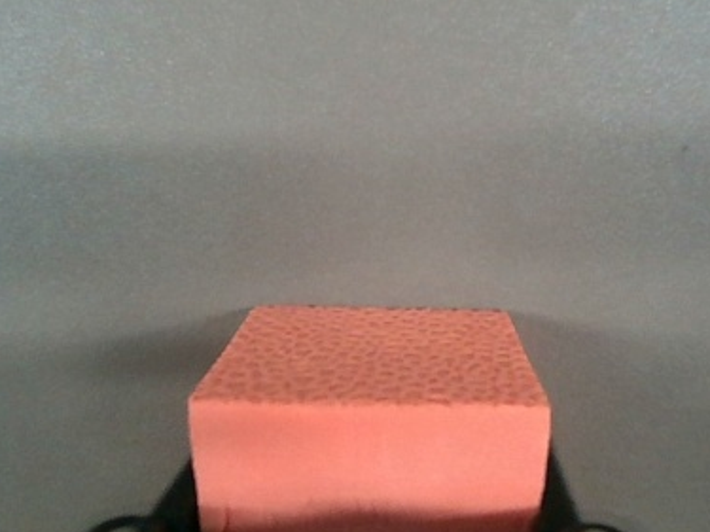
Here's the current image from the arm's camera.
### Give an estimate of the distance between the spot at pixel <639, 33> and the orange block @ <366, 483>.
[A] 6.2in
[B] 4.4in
B

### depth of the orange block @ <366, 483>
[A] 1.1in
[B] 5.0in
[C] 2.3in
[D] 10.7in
B

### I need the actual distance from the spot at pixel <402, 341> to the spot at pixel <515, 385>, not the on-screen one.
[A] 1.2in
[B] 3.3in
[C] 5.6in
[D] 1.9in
A

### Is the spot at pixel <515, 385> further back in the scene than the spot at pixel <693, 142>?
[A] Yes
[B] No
B

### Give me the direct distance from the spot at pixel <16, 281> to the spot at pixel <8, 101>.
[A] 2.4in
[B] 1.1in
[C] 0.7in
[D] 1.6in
D

